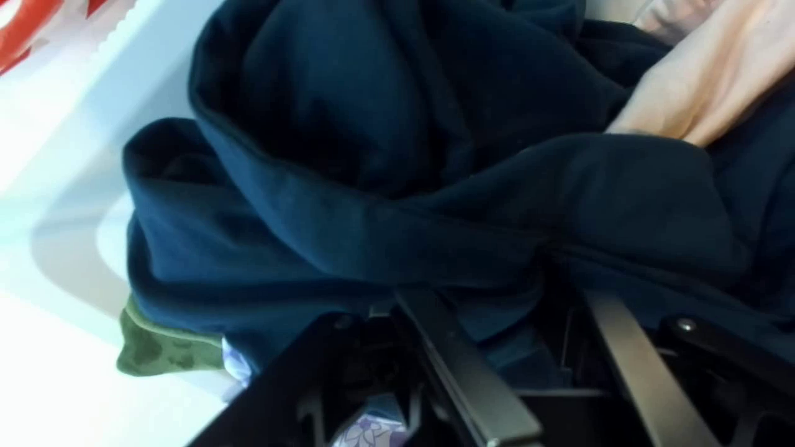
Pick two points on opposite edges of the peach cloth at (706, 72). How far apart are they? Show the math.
Real size ~ 3.8 cm
Edges: (679, 43), (746, 114)
Size in the image = sqrt((746 - 679)**2 + (114 - 43)**2) = 98 px
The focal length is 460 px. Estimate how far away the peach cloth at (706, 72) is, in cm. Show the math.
Distance = focal length * real size / size in the image = 460 * 3.8 / 98 = 17.8 cm
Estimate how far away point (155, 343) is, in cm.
23.1
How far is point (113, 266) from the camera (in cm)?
23.6
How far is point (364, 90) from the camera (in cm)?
12.2
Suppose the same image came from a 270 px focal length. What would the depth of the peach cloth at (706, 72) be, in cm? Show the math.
Distance = focal length * real size / size in the image = 270 * 3.8 / 98 = 10.5 cm
